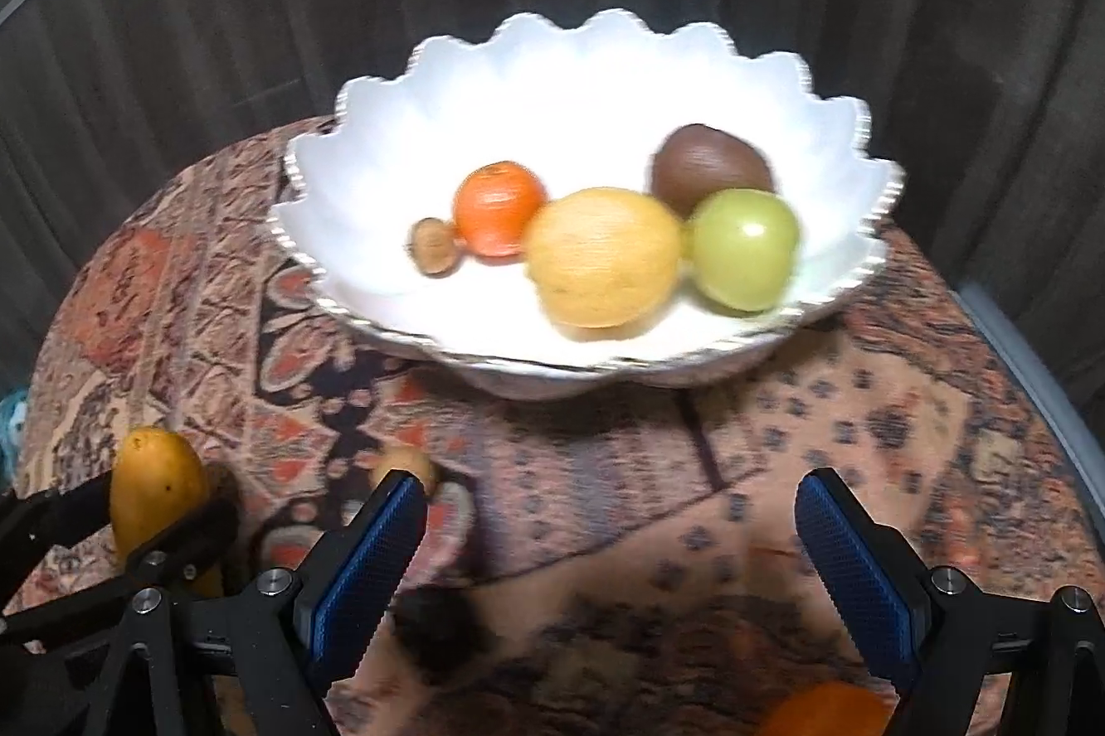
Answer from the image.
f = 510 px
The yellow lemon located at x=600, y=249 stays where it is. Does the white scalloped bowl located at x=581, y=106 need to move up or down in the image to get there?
Down.
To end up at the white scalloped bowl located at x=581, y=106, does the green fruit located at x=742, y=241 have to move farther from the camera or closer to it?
Farther.
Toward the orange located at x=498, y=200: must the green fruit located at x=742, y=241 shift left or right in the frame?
Left.
